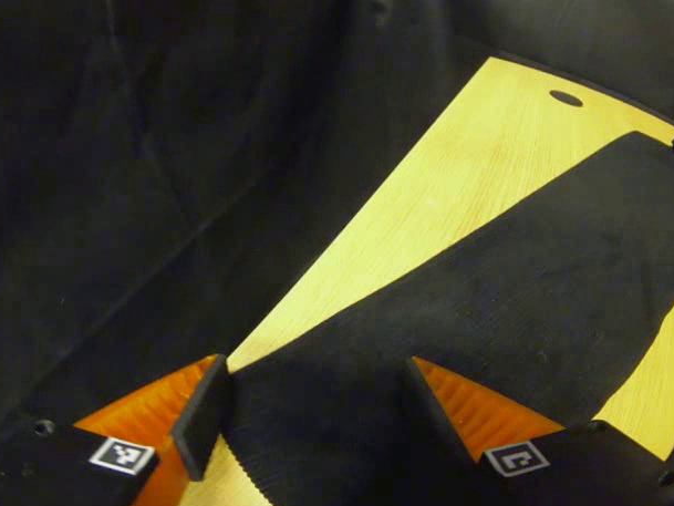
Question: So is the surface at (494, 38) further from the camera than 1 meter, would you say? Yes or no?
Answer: no

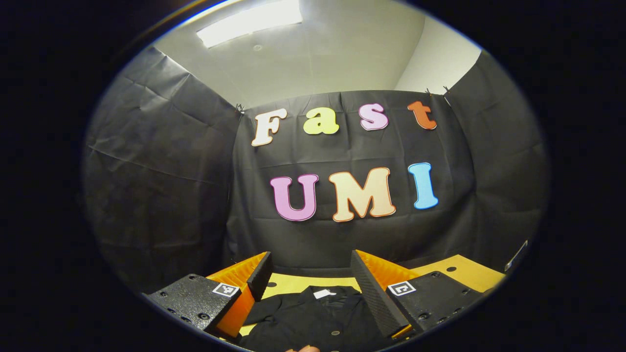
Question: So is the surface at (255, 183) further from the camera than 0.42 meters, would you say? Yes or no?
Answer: yes

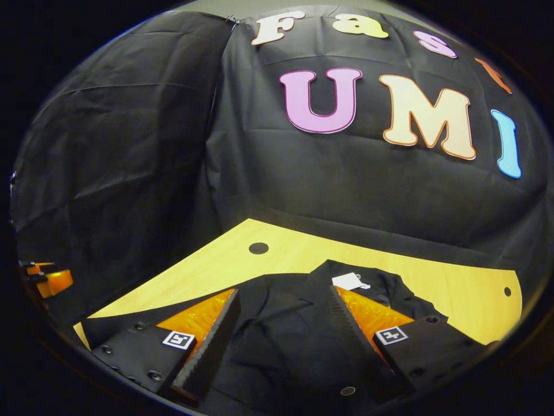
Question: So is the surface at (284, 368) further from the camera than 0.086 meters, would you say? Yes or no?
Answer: yes

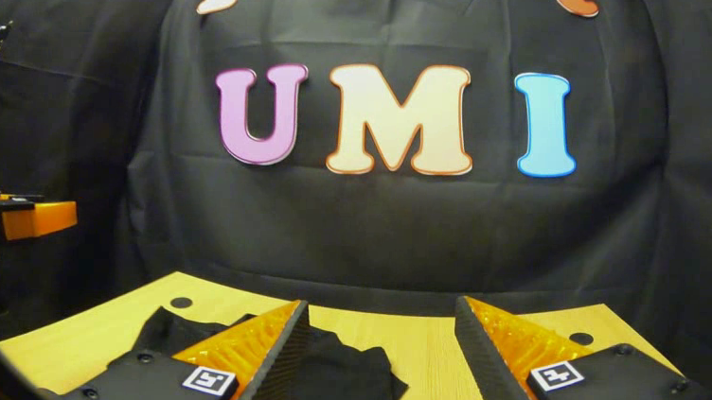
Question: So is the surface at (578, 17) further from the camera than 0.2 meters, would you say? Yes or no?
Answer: yes

